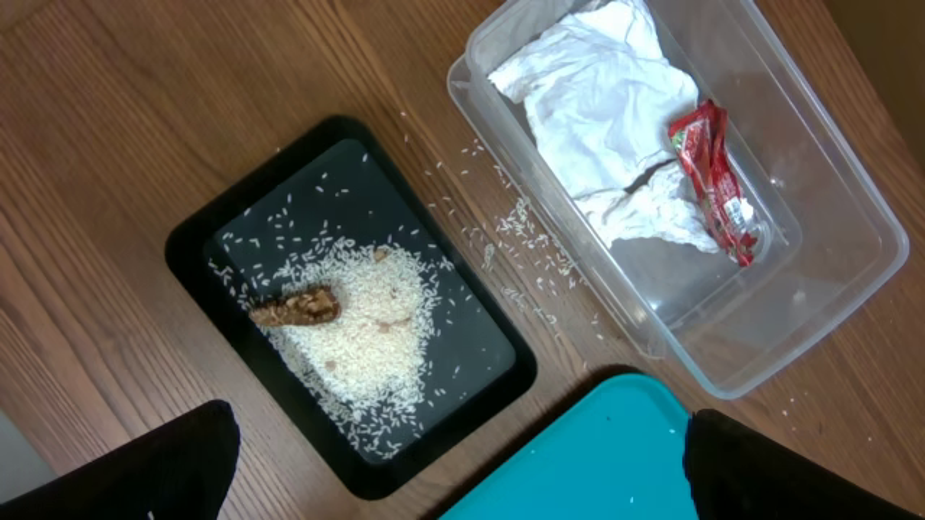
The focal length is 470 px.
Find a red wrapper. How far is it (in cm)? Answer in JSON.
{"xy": [698, 130], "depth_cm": 38.1}
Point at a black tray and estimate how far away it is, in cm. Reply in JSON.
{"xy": [480, 363], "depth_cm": 41.6}
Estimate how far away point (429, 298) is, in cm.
40.8
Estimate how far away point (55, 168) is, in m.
0.376
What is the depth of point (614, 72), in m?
0.382
